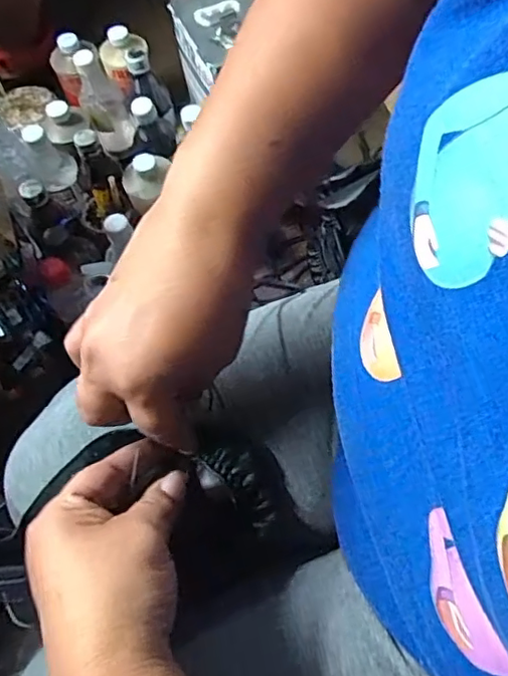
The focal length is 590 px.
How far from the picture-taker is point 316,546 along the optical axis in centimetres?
36.1

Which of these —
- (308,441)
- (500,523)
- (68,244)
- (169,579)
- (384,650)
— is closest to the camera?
(500,523)

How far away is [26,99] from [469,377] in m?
0.98

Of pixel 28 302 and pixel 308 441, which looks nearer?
pixel 308 441

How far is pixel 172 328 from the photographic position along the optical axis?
265 millimetres

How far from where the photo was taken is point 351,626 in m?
0.30

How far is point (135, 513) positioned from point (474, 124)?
22.3 centimetres

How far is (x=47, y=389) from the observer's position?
2.578 feet

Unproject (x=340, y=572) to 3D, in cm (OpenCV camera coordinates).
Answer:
(5.1, 13.7, 33.9)

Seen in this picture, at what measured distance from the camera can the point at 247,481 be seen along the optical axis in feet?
1.08

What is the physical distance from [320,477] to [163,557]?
0.11 metres

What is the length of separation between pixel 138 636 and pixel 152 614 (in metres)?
0.01

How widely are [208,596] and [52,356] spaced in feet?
1.75

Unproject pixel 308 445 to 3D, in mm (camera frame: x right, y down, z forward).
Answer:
(32, 63, 339)

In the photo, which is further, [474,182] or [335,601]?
[335,601]

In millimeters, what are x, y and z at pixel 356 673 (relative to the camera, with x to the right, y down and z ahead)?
(50, 165, 284)

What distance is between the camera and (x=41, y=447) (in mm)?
364

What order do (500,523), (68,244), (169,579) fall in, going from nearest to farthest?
(500,523) < (169,579) < (68,244)

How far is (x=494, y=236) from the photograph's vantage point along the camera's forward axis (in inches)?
6.04

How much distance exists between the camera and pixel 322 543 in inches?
14.26

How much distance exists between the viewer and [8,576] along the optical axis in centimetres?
37.6

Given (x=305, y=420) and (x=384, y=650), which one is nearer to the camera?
(x=384, y=650)

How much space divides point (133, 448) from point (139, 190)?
56.2 cm
